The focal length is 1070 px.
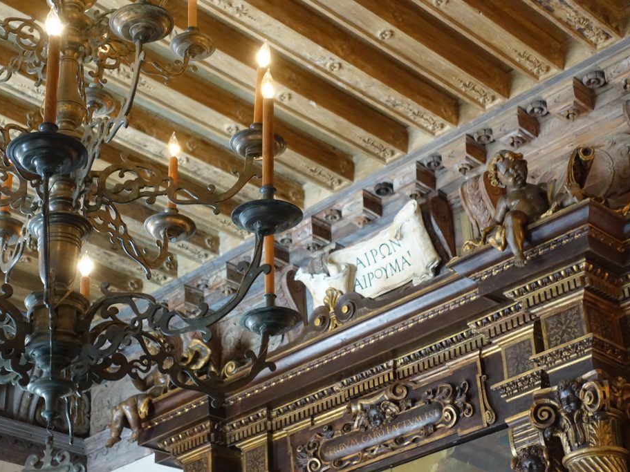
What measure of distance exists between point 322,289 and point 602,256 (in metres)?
1.80

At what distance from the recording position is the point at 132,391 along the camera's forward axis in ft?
23.2

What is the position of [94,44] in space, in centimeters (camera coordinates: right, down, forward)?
(-76, -66, 367)

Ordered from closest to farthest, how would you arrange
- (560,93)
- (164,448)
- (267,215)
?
(267,215) → (560,93) → (164,448)

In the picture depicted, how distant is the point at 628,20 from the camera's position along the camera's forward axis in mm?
4867

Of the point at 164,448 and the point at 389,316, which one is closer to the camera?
the point at 389,316

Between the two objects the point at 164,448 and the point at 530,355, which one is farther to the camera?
the point at 164,448

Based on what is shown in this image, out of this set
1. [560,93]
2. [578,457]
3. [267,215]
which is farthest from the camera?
[560,93]

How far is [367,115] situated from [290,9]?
0.85 m

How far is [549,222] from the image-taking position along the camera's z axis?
452 cm

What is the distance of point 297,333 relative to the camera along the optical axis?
590 centimetres

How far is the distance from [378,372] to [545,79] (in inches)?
65.0

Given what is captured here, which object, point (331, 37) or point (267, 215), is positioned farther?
point (331, 37)

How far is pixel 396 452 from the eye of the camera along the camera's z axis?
5.19 meters

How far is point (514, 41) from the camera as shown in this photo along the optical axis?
4863mm

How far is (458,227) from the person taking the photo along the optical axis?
547cm

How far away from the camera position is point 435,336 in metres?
5.17

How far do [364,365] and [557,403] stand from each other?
4.23ft

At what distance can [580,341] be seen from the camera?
174 inches

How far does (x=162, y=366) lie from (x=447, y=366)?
217cm

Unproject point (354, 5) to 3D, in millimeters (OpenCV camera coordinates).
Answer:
(172, -1011, 4701)

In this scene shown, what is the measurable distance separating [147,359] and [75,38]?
1146mm

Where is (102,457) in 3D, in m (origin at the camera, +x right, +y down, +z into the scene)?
(-1.40, 1.46, 7.05)
